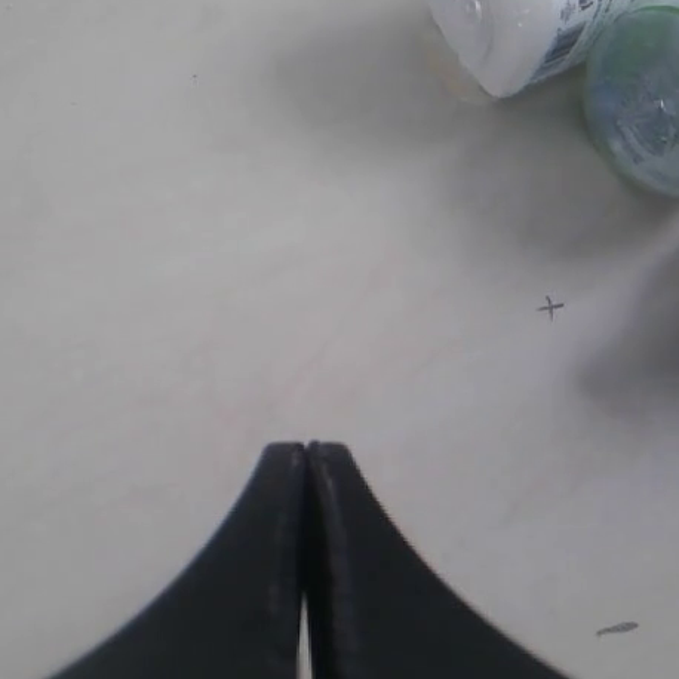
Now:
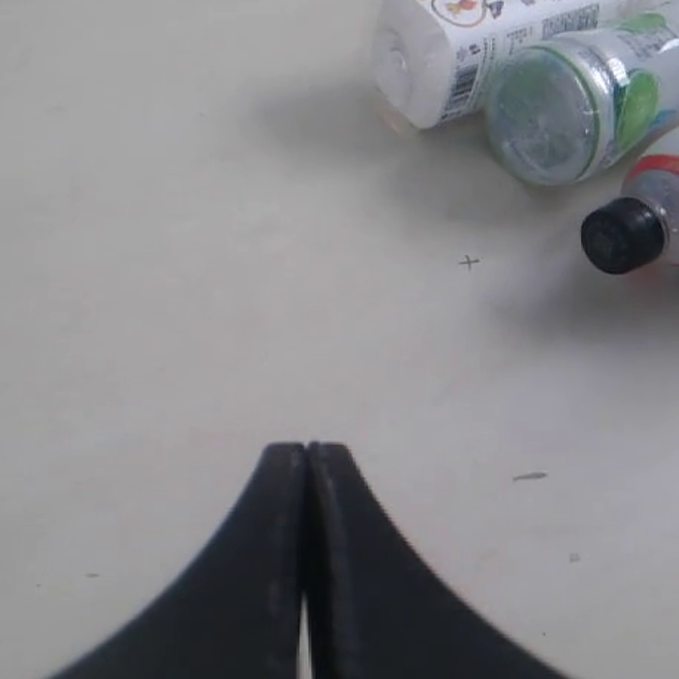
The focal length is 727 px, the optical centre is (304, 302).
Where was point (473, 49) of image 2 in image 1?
[584, 3]
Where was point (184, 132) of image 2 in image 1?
[173, 105]
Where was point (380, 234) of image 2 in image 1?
[436, 266]
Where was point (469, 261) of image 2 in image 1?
[551, 306]
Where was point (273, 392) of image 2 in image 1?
hidden
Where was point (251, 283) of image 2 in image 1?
[266, 349]
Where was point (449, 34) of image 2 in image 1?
out of view
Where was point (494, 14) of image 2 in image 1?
out of view
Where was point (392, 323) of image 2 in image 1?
[450, 406]
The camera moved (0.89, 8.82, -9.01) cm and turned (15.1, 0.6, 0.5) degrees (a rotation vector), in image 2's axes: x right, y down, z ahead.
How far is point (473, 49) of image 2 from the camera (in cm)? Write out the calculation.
Match in image 1: (584, 3)
Lens distortion: small
With the camera's turn undone = (584, 3) rotated by (-15.1, -0.6, -0.5) degrees = (555, 208)
Parallax in y = 208 - 49 = 159 px
Pixels from centre = 208 - 302 = -94 px
Depth = (focal length * move down - pixels from centre * move ahead) / parallax = (727 * 8.82 - (-94) * (-9.01)) / 159 = (6412.14 - 846.94) / 159 = 5565.2 / 159 = 35.0 cm
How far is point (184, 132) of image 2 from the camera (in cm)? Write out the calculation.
Match in image 1: (173, 105)
Lens distortion: small
With the camera's turn undone = (173, 105) rotated by (-15.1, -0.6, -0.5) degrees = (169, 302)
Parallax in y = 302 - 132 = 170 px
Pixels from centre = 302 - 302 = 0 px
Depth = (focal length * move down - pixels from centre * move ahead) / parallax = (727 * 8.82 - 0 * (-9.01)) / 170 = (6412.14 - 0) / 170 = 6412.14 / 170 = 37.7 cm
